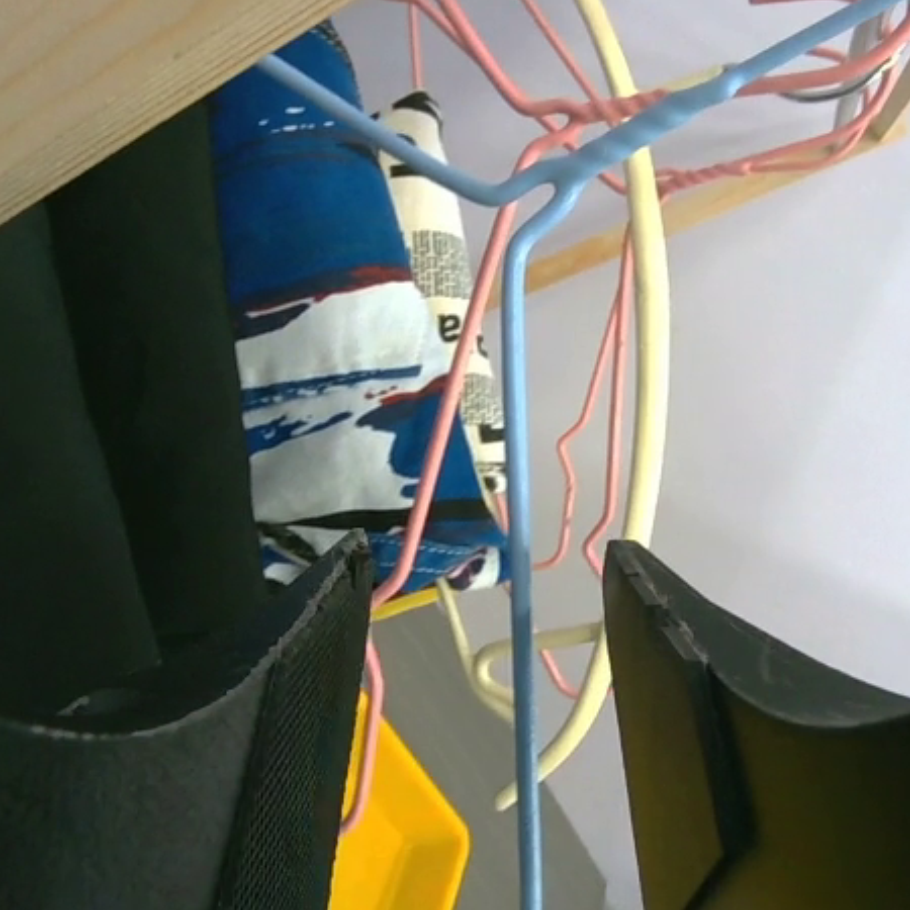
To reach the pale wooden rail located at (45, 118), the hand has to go left.
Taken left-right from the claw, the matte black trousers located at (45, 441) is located 4.3 in to the left.
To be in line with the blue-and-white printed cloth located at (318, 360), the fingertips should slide 2.5 in to the left.
